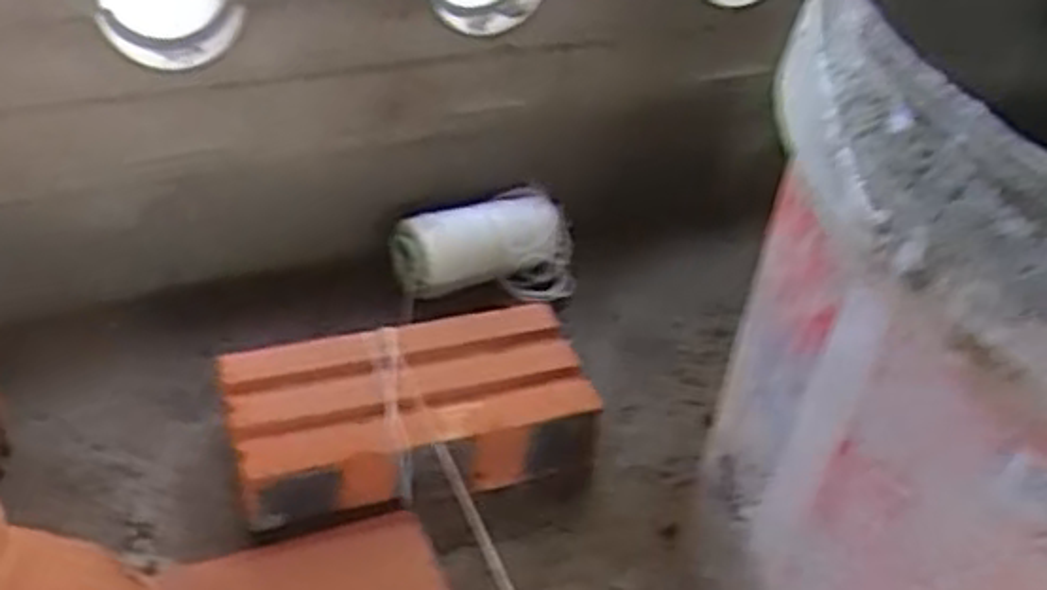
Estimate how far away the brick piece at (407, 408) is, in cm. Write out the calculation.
Opposite edges: (231, 445), (590, 381)
True size ≈ 20.7 cm
Size in pixels = √((590 - 231)² + (445 - 381)²) = 365 px
Focal length ≈ 1090 px
Distance = focal length × true size / size in pixels = 1090 × 20.7 / 365 = 61.8 cm
